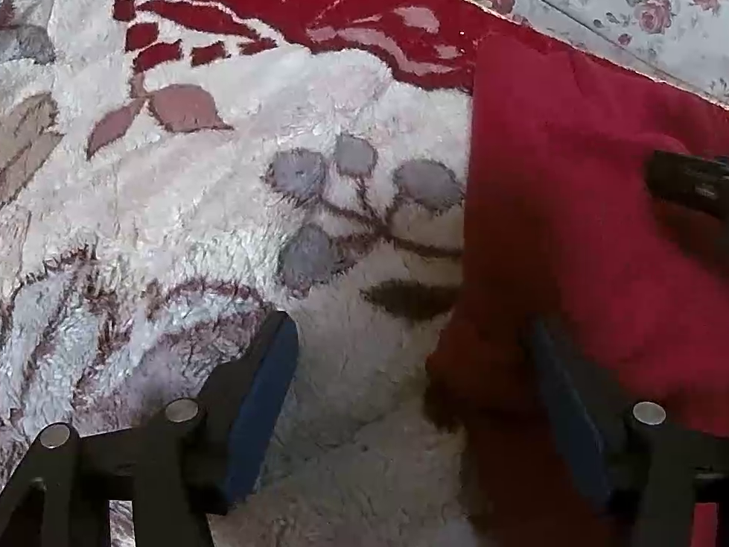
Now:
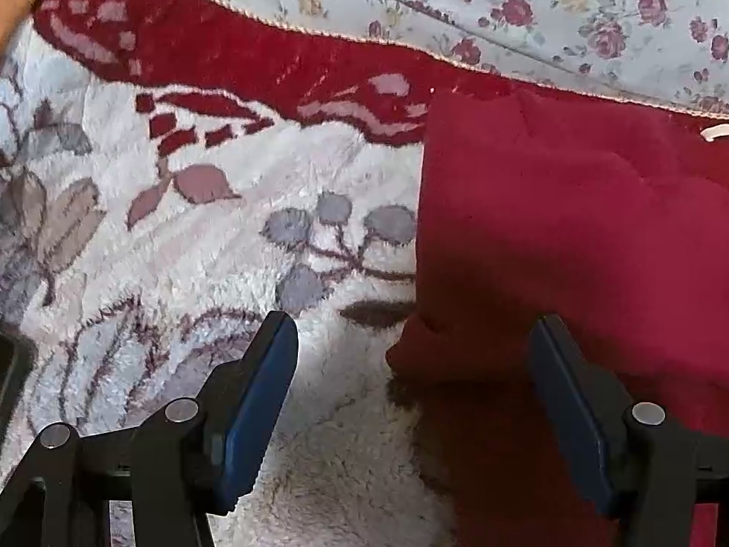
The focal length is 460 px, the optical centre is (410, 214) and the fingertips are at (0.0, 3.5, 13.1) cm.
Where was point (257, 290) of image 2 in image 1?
[254, 255]
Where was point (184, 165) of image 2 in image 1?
[163, 84]
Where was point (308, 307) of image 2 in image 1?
[320, 283]
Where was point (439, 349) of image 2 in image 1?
[492, 363]
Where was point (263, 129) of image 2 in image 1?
[264, 50]
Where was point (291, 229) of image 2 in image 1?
[303, 178]
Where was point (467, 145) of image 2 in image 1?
[522, 105]
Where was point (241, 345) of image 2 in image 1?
[233, 335]
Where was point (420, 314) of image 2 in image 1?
[468, 312]
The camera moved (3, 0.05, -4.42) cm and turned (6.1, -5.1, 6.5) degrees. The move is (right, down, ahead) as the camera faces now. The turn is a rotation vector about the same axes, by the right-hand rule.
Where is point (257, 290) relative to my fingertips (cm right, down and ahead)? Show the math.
Same point in image 1: (254, 255)
Lens distortion: too large to triangulate
Depth ≈ 18.2 cm
Right of the camera ≈ -6.4 cm
Down from the camera ≈ 3.1 cm
Offset = (right, down, depth) - fingertips = (-6.4, 3.1, 18.2) - (0.0, 3.5, 13.1) = (-6.4, -0.4, 5.1) cm
Is that point where the fingertips would close? no
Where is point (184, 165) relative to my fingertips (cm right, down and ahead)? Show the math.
Same point in image 1: (163, 84)
Lens distortion: too large to triangulate
Depth ≈ 26.7 cm
Right of the camera ≈ -14.5 cm
Down from the camera ≈ -3.2 cm
Offset = (right, down, depth) - fingertips = (-14.5, -3.2, 26.7) - (0.0, 3.5, 13.1) = (-14.5, -6.7, 13.6) cm
Is that point where the fingertips would close? no
